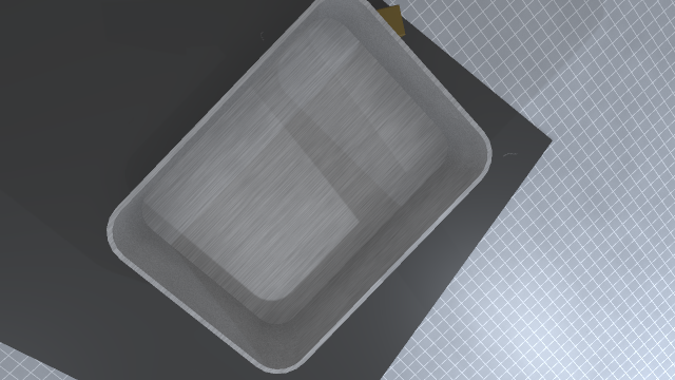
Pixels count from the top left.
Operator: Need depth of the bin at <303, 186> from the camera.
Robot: 14.5 inches
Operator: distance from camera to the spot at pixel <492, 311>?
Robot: 16.5 inches
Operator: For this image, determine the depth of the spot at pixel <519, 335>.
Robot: 16.9 inches
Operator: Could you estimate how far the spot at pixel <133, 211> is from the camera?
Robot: 12.9 inches
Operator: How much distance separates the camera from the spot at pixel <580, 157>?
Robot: 16.1 inches
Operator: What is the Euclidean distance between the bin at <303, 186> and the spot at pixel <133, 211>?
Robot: 5.1 inches
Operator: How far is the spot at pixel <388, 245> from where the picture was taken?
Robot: 13.6 inches
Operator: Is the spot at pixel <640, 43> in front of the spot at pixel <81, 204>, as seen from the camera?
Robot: no
